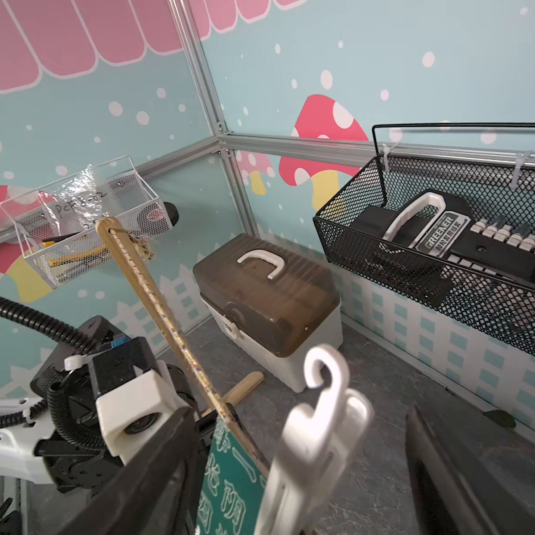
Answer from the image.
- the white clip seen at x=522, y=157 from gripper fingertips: 367 millimeters
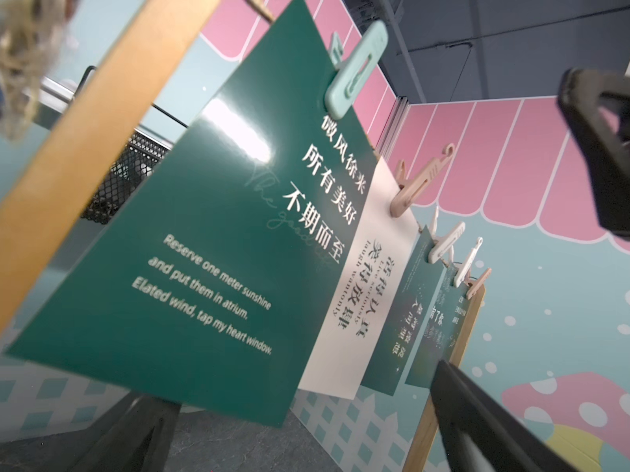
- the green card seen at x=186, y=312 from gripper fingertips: 47 millimeters
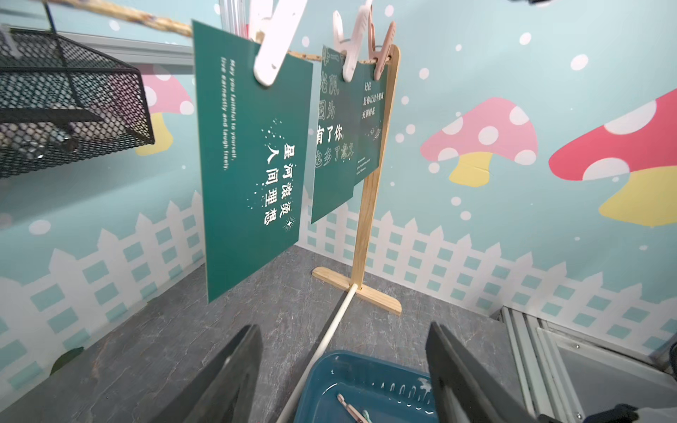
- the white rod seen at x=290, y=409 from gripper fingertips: 348 millimeters
